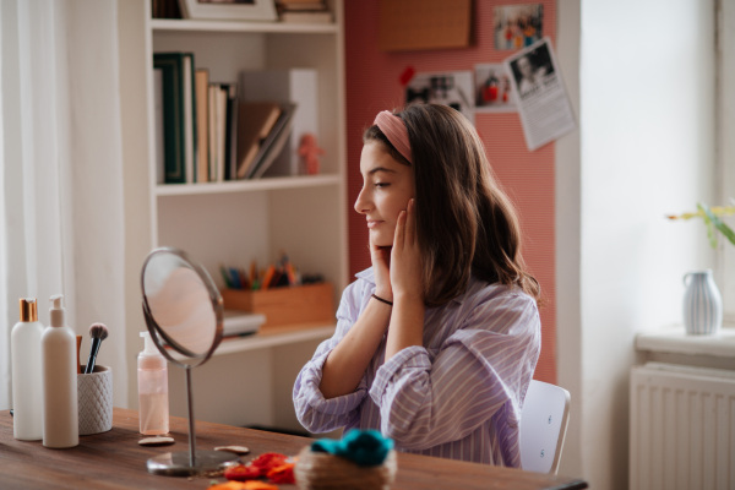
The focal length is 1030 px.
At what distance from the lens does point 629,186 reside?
2.86 m

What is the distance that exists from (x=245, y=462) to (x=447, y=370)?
38 centimetres

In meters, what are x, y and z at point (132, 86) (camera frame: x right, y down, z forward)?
(-0.60, -0.41, 2.64)

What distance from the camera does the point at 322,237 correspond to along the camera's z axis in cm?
321

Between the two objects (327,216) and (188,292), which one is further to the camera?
(327,216)

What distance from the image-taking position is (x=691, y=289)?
9.36ft

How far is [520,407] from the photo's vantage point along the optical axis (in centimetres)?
178

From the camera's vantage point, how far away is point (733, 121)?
3061 millimetres

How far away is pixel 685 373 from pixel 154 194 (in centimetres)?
149

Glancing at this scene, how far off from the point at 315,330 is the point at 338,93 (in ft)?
2.33

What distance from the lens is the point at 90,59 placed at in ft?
8.26

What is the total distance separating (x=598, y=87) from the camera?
2736 mm

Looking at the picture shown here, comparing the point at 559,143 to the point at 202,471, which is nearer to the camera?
the point at 202,471

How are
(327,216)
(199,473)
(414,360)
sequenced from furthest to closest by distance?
1. (327,216)
2. (414,360)
3. (199,473)

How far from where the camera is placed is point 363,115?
321 centimetres

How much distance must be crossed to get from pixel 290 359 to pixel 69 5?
1.33 m

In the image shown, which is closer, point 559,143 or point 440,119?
point 440,119

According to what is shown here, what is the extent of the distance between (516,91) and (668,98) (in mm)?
490

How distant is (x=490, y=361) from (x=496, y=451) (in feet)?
0.60

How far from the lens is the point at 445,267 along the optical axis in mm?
1798

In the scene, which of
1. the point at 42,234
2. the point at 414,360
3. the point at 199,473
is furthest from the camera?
the point at 42,234

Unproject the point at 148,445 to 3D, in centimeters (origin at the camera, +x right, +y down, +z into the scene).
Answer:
(-34, 31, 161)

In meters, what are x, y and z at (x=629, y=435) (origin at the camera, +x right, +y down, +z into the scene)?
(0.75, 0.54, 2.95)
